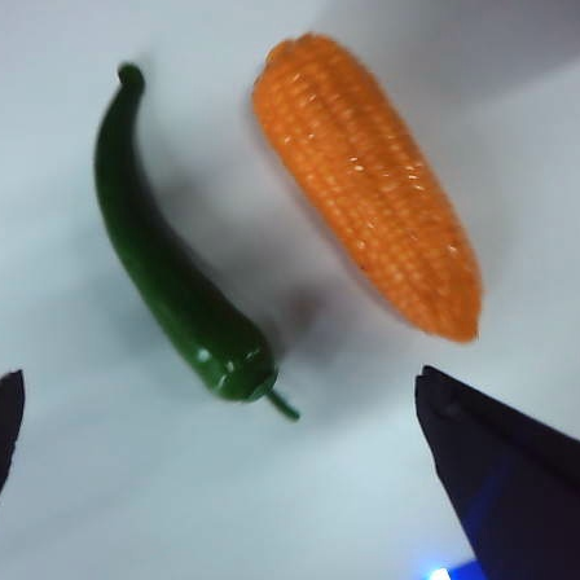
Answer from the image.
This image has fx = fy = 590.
(1) The cucumber moves left: farther from gripper?
Solution: yes
(2) If you had to move the corn by hand to line it up with the gripper, which sideways direction in the image would you move it?
Solution: left
(3) Can you tell me whether moving the gripper 3.1 in forward would leave its fingertips short of the cucumber?
Solution: yes
